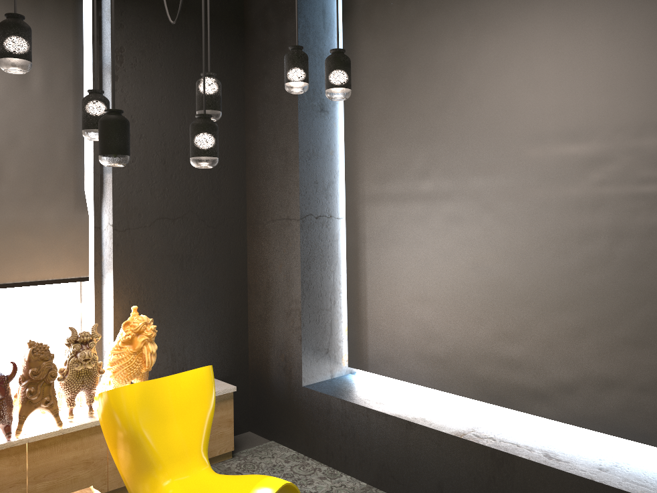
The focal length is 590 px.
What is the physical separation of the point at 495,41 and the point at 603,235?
1323mm

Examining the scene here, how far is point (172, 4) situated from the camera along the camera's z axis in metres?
4.30

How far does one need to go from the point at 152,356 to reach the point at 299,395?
45.6 inches

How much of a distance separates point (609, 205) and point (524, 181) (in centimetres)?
51

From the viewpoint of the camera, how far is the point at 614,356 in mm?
3121

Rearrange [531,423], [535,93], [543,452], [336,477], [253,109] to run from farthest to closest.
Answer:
[253,109] > [336,477] > [531,423] > [535,93] > [543,452]

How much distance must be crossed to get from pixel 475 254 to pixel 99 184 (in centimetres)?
266

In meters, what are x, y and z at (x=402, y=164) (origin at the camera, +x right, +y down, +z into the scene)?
(0.52, -0.57, 4.11)

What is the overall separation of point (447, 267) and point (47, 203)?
2715 mm

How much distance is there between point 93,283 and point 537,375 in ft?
9.90

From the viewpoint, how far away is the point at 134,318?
378 cm

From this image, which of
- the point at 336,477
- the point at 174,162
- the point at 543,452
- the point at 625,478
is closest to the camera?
the point at 625,478

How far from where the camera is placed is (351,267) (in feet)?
14.9

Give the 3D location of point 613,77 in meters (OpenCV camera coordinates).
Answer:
(1.48, -0.88, 3.02)

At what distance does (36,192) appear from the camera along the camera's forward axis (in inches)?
155

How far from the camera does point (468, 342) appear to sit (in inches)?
149

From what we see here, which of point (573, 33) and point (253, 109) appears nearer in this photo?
point (573, 33)

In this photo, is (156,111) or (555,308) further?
(156,111)

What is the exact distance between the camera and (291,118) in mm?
4327

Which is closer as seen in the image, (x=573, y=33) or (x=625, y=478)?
(x=625, y=478)

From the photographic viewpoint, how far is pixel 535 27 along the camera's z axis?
3.31m

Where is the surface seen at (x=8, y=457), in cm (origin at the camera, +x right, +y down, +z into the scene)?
(-176, 115, 335)

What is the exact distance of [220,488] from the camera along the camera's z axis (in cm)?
308
